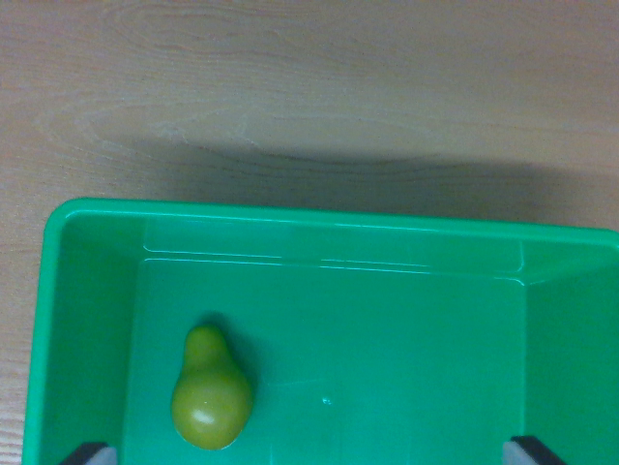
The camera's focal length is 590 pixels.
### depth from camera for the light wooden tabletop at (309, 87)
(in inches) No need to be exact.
21 in

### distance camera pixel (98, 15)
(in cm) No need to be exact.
53 cm

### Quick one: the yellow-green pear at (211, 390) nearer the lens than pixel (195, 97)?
yes

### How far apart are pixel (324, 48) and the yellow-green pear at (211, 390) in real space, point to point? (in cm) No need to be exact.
31 cm

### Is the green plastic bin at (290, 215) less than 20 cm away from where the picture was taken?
no

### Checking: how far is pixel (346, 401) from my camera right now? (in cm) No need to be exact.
51 cm

